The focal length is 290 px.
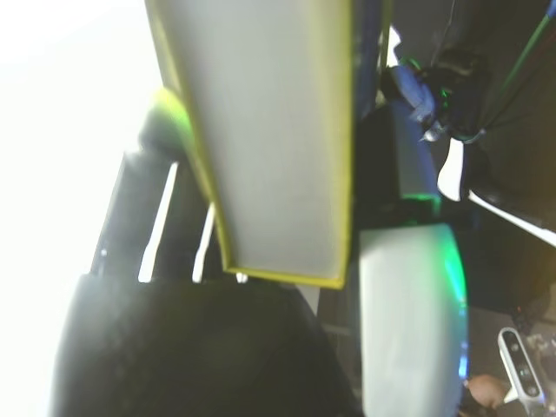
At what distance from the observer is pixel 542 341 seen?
35.6 cm
